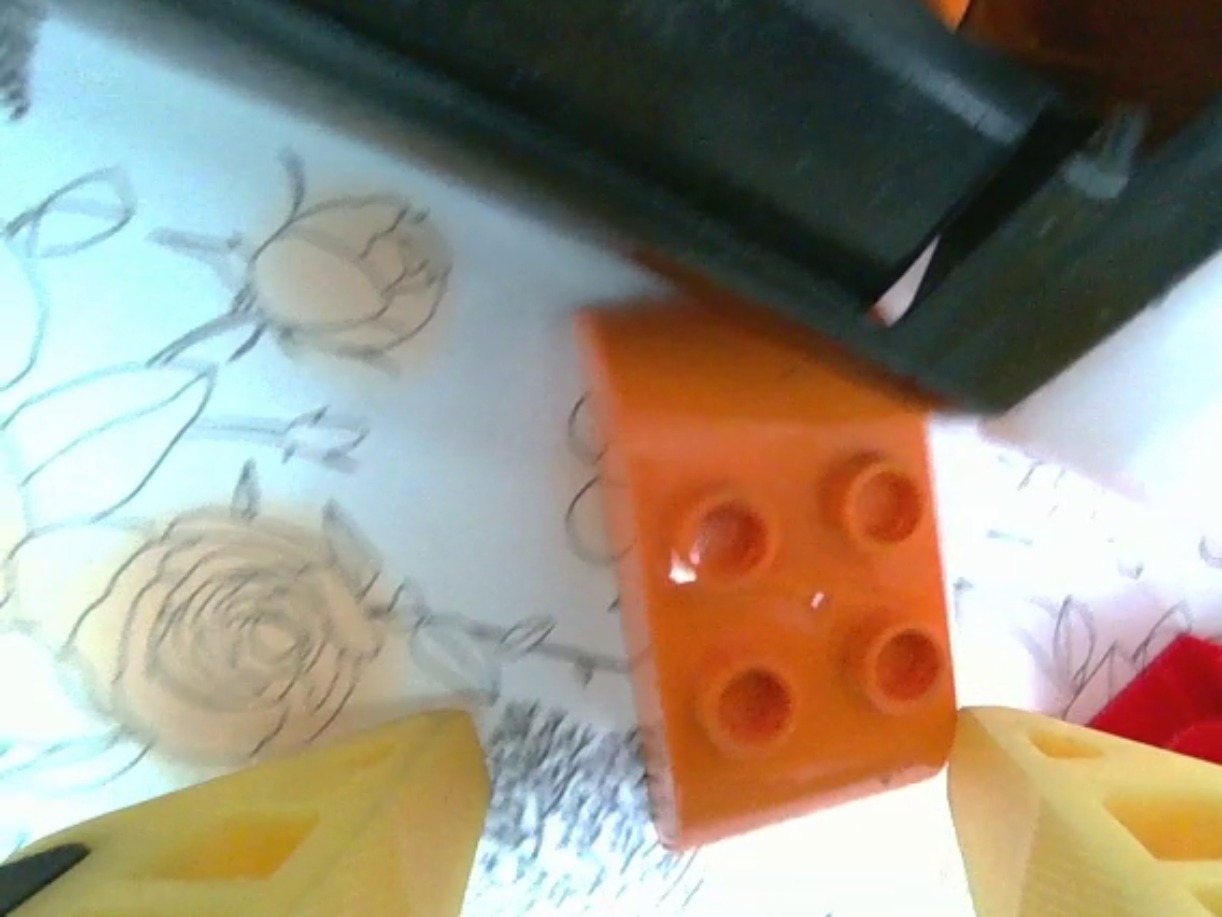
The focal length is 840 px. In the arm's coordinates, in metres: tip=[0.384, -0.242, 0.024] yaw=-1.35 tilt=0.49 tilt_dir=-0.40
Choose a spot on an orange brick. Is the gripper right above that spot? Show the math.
Orange brick: at (766, 498)
Going straight down, the gripper lands at: (712, 747)
Offset right in the image ≈ 0.004 m
Offset up in the image ≈ 0.029 m
Image right, in the arm's axes = (cos(yaw), sin(yaw)) = (cos(-1.35), sin(-1.35)) = (0.219, -0.976)
Image up, in the arm's axes = (-sin(yaw), cos(yaw)) = (0.976, 0.219)
Move = offset right × image right + offset up × image up = 0.004 × (0.219, -0.976) + 0.029 × (0.976, 0.219) = (0.029, 0.002) m
Goal = tip + move = (0.384, -0.242) + (0.029, 0.002) = (0.413, -0.240) m
Length of the move = √(0.029² + 0.002²) = 0.029 m
Lined up (within 0.02 m)? 0.029 ≥ 0.02, so no
